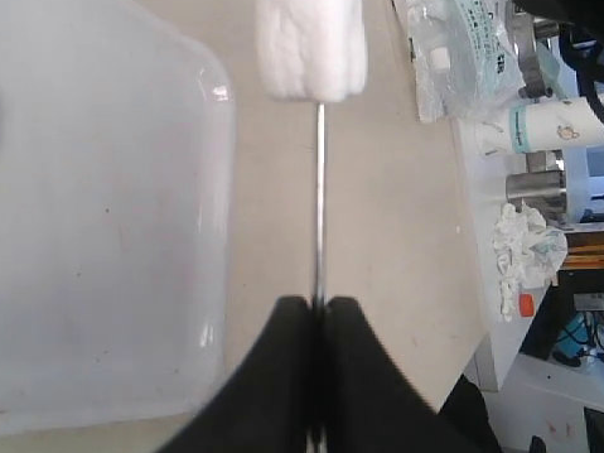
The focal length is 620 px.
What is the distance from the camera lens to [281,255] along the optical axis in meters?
0.415

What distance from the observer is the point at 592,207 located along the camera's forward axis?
6.700ft

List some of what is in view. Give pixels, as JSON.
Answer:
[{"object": "metal skewer", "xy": [322, 189]}]

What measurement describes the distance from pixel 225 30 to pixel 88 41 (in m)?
0.117

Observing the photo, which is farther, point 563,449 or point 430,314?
point 563,449

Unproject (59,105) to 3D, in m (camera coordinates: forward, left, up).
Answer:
(0.273, 0.106, 0.053)

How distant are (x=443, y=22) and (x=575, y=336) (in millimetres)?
1019

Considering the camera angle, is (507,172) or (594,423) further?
(594,423)

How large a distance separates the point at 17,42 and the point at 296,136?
8.82 inches

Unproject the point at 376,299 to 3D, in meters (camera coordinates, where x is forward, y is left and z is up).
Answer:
(0.538, -0.064, -0.062)

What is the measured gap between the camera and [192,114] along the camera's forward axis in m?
0.347

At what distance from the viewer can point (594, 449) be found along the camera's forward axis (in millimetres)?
1530

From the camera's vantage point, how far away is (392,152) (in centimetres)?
60.3

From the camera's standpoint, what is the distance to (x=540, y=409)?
153.2cm

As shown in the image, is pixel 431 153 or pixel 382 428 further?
pixel 431 153

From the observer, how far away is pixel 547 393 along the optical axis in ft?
4.970

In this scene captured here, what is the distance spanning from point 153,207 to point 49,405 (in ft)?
0.335

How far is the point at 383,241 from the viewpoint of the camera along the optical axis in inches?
22.19
